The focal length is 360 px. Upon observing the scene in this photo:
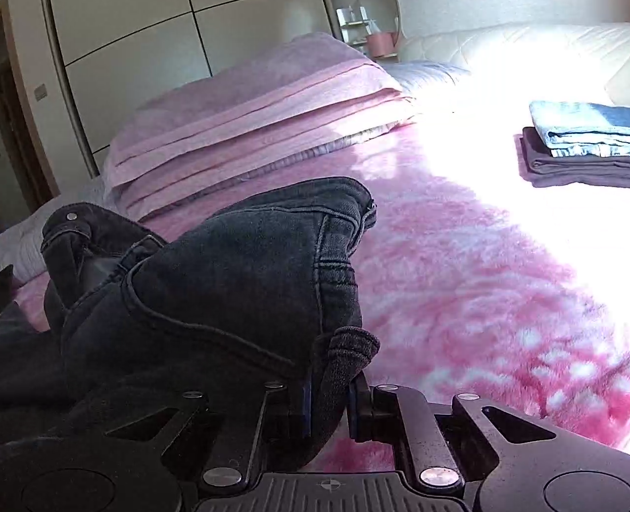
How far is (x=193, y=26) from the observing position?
6.149ft

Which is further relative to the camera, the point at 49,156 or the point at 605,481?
the point at 49,156

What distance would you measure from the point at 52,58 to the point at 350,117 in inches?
80.91

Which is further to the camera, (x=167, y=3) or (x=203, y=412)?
(x=167, y=3)

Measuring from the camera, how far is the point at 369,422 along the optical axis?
93mm

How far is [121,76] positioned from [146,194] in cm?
167.2

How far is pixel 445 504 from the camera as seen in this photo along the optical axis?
47 millimetres

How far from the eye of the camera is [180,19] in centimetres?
183.9

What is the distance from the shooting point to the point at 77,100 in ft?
6.042

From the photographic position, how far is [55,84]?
1.676 meters

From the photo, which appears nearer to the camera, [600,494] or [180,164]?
[600,494]

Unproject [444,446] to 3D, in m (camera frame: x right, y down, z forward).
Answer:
(0.026, 0.038, 0.064)

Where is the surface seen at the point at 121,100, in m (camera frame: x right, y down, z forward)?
(-1.194, -0.975, 1.935)

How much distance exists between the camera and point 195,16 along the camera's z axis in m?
1.852

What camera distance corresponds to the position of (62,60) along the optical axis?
67.88 inches

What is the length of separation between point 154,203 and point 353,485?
2.805ft

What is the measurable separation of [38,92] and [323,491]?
8.355 ft
